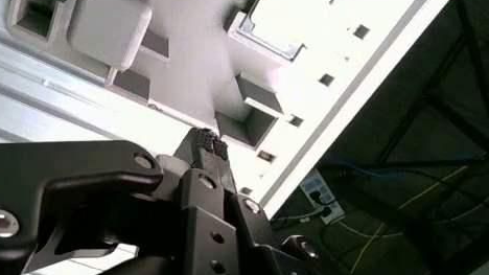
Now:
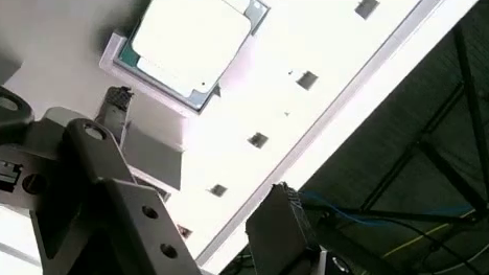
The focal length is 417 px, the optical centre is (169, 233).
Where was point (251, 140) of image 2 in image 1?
[321, 80]
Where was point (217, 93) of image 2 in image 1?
[304, 47]
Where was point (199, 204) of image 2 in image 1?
[284, 132]
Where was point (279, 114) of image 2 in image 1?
[342, 58]
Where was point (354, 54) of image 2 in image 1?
[395, 10]
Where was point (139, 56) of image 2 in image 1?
[254, 25]
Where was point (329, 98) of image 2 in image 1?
[377, 43]
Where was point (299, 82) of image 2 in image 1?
[355, 33]
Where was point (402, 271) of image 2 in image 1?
[418, 220]
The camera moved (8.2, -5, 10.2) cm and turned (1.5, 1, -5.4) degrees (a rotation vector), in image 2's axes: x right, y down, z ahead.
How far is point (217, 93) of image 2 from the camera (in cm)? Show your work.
Same point in image 1: (304, 47)
Lens distortion: small
Corrected for the turn = (304, 47) rotated by (-1.5, -1, 5.4) degrees = (311, 74)
Disparity in x = 311 - 217 = 94 px
Pixels from centre = 311 - 169 = 142 px
Depth = (focal length * move right - pixels from centre * move ahead) / disparity = (417 * 8.2 - 142 * 10.2) / 94 = (3419.4 - 1448.4) / 94 = 1971 / 94 = 21.0 cm
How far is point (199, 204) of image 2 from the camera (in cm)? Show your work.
Same point in image 1: (284, 132)
Lens distortion: small
Corrected for the turn = (284, 132) rotated by (-1.5, -1, 5.4) degrees = (284, 155)
Disparity in x = 284 - 199 = 85 px
Pixels from centre = 284 - 169 = 115 px
Depth = (focal length * move right - pixels from centre * move ahead) / disparity = (417 * 8.2 - 115 * 10.2) / 85 = (3419.4 - 1173) / 85 = 2246.4 / 85 = 26.4 cm
